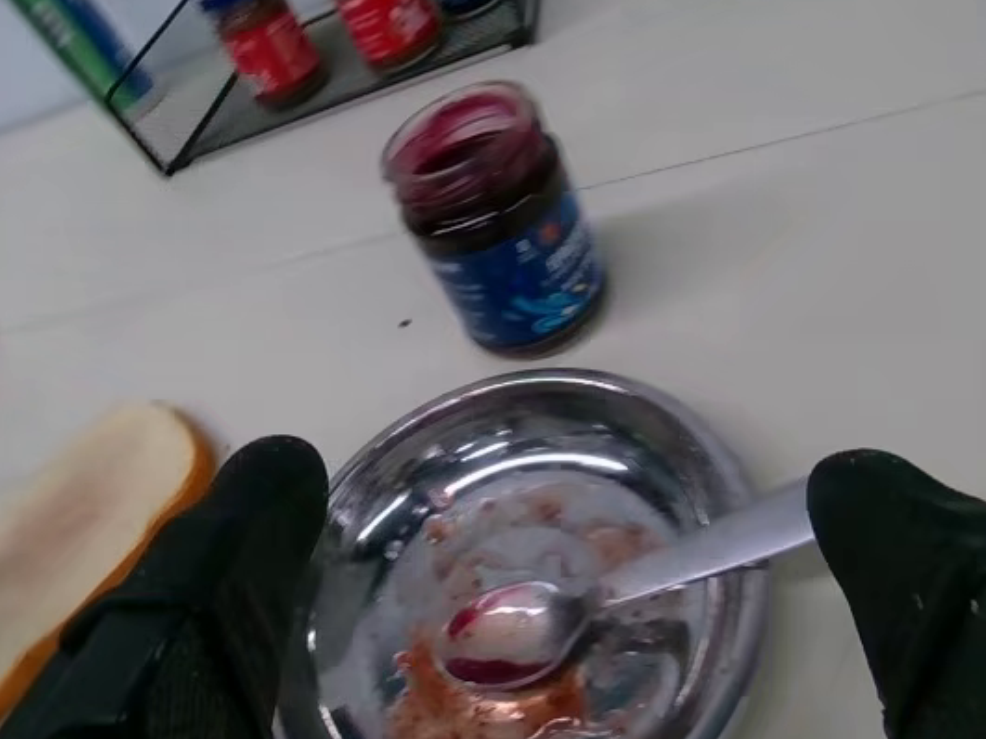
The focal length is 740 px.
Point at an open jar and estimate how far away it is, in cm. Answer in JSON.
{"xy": [496, 220], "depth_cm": 23.1}
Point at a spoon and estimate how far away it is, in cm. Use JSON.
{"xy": [548, 617], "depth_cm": 20.6}
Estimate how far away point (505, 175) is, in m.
0.23
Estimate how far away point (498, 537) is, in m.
0.23
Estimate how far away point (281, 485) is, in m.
0.09
